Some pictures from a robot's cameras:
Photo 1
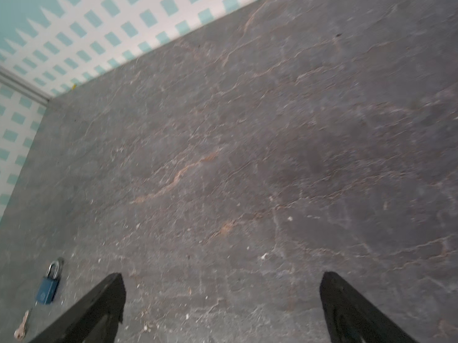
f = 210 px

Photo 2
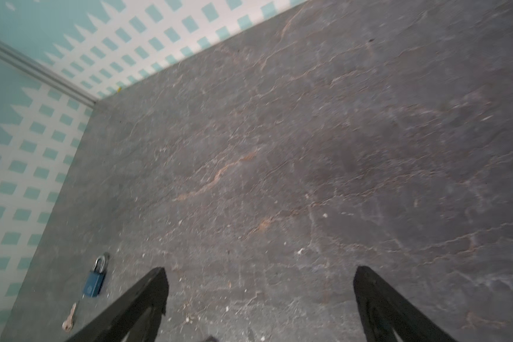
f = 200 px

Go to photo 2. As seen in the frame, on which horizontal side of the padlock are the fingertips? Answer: right
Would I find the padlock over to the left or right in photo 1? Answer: left
